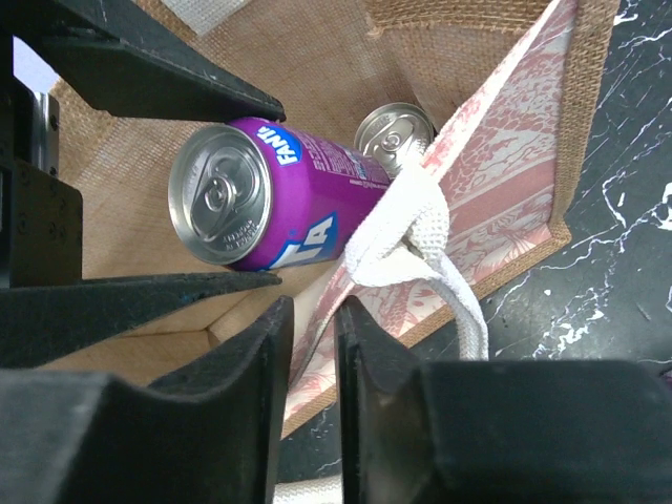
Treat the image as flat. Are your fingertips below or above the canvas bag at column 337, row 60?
Below
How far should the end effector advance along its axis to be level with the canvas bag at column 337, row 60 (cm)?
16.1 cm
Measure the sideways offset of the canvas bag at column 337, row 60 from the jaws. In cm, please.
Right 1.1 cm
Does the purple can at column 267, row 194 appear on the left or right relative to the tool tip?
Left
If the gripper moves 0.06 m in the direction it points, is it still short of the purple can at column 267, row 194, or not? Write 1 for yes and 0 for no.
0
